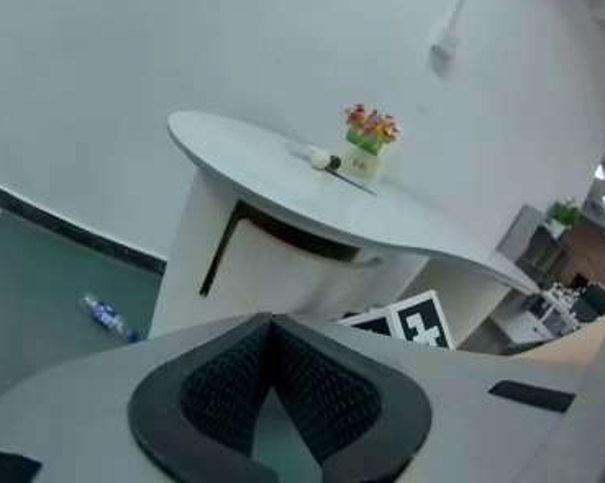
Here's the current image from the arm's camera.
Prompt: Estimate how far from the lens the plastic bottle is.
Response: 66.7 cm

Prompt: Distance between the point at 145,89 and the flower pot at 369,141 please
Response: 71.4 cm

